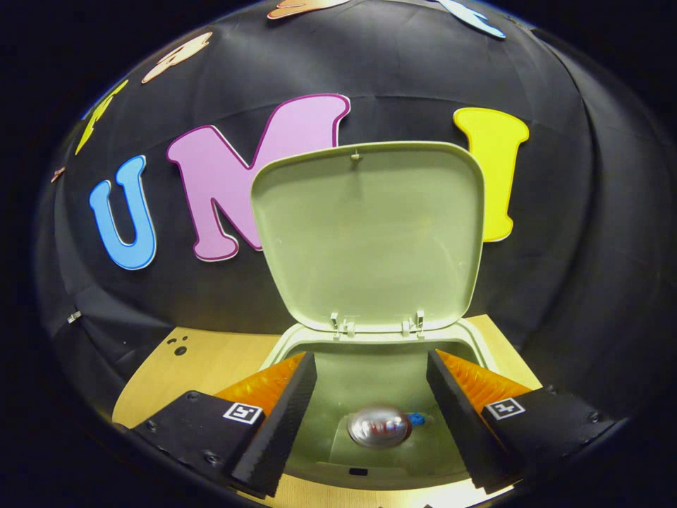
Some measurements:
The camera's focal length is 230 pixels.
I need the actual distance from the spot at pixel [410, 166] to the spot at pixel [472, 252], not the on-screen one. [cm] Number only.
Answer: 9.3
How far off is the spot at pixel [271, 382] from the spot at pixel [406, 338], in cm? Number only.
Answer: 14.0
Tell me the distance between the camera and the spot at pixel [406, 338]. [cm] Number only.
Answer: 19.6
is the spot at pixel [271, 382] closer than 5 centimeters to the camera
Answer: No.
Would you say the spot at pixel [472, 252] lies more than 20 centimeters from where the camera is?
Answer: No.
